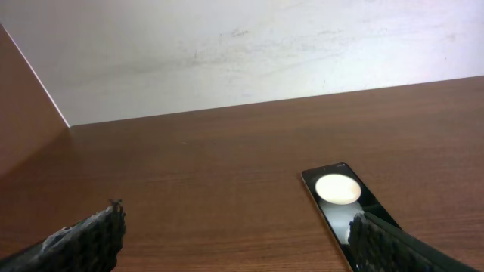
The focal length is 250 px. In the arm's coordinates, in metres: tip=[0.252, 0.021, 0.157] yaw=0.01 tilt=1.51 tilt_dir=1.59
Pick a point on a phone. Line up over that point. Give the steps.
Phone: pixel (342, 196)
Spot straight below the gripper: below the image
Gap right in the image: about 0.104 m
Gap up in the image: about 0.173 m
Image right, in the arm's axes = (cos(yaw), sin(yaw)) = (cos(0.01), sin(0.01)) = (1.000, 0.010)
Image up, in the arm's axes = (-sin(yaw), cos(yaw)) = (-0.010, 1.000)
Move = gap right * image right + gap up * image up = 0.104 * (1.000, 0.010) + 0.173 * (-0.010, 1.000) = (0.102, 0.174) m
Target = tip + move = (0.252, 0.021) + (0.102, 0.174) = (0.354, 0.195) m
Length of the move = sqrt(0.102^2 + 0.174^2) = 0.202 m
Lined up before the move (within 0.02 m)? 0.202 >= 0.02, so no
